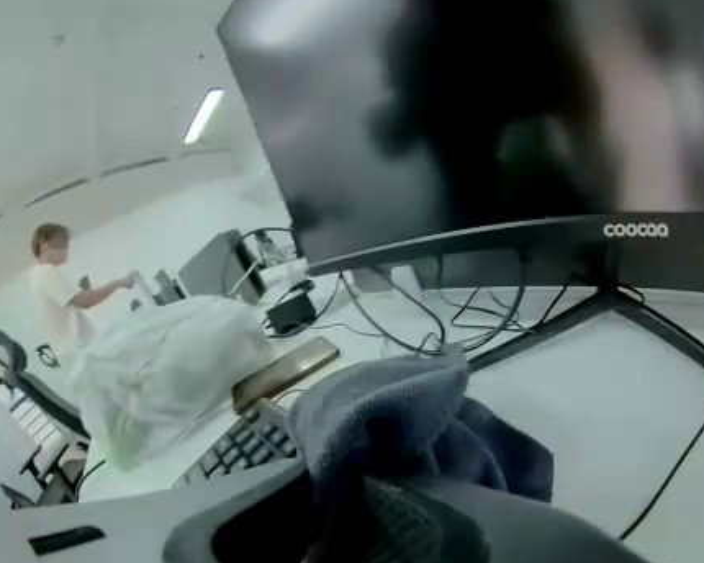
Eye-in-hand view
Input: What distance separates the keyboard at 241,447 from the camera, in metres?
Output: Around 0.170 m.
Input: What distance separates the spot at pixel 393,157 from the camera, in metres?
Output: Around 0.186 m.
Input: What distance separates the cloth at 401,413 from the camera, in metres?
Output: Around 0.088 m.
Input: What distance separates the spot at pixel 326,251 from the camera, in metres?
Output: Around 0.275 m.
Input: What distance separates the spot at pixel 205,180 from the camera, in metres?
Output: Around 3.821 m.
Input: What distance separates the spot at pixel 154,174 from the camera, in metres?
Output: Around 3.251 m.
